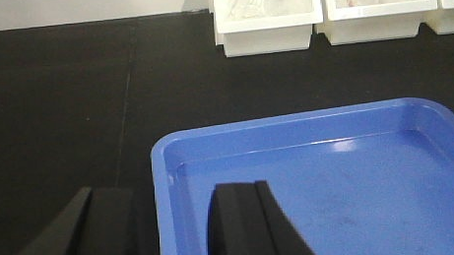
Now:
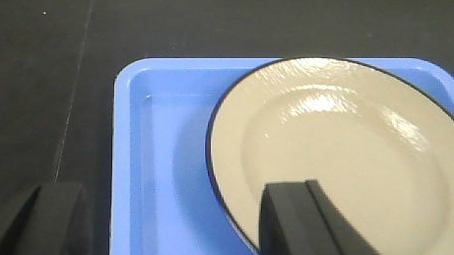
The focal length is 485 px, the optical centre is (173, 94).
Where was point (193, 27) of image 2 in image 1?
[213, 108]
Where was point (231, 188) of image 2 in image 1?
hidden
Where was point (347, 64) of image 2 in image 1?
[345, 106]
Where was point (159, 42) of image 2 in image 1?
[185, 124]
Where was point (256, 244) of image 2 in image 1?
hidden
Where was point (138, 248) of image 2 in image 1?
out of view
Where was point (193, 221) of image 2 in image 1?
hidden
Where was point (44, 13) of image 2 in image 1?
[88, 118]
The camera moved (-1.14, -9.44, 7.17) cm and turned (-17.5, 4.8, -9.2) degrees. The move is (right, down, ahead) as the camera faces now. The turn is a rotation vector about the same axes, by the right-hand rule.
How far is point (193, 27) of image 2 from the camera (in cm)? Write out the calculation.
Match in image 1: (213, 108)
Lens distortion: small
Corrected for the turn = (213, 108) rotated by (17.5, -4.8, 9.2) degrees = (182, -40)
Disparity in y = -40 - 27 = -67 px
Pixels from centre = -40 - 94 = -134 px
Depth = (focal length * move down - pixels from centre * move ahead) / disparity = (485 * (-9.44) - (-134) * 7.17) / (-67) = (-4578.4 - (-960.78)) / (-67) = -3617.62 / (-67) = 54.0 cm
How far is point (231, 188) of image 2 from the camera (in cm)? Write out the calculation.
Match in image 1: hidden, so can't triangulate
Depth by eye ≈ 36.5 cm
